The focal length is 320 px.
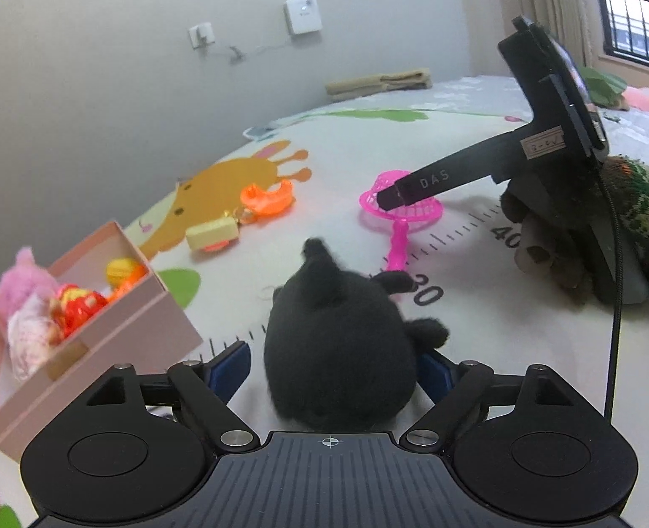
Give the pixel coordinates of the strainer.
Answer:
[417,211]

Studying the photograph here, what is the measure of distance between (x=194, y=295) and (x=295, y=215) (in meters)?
0.140

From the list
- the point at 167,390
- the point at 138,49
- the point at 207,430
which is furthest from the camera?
the point at 138,49

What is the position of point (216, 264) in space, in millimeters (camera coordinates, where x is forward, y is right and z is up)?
(299, -107, 0)

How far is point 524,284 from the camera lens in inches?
7.47

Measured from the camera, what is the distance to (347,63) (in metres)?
1.133

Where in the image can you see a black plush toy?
(337, 342)

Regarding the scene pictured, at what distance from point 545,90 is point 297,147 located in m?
0.381

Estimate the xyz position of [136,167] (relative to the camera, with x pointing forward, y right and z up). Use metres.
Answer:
(0.974, -0.690, 0.356)

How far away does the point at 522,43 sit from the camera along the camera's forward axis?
11.2 cm

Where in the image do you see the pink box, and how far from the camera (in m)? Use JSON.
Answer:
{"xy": [118, 329], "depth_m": 0.165}

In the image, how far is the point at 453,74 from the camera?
4.466 ft

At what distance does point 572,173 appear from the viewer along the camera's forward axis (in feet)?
0.431

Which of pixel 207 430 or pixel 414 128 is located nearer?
pixel 207 430

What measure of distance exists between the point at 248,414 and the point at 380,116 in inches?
20.17

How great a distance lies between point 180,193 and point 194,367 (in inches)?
16.05

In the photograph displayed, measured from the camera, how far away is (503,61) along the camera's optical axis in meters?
1.448

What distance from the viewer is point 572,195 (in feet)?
0.450

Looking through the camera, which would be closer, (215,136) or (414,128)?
(414,128)

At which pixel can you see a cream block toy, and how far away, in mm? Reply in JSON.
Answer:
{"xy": [213, 234], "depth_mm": 302}

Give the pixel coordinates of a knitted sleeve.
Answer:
(636, 194)

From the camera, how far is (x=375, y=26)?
1.088 meters
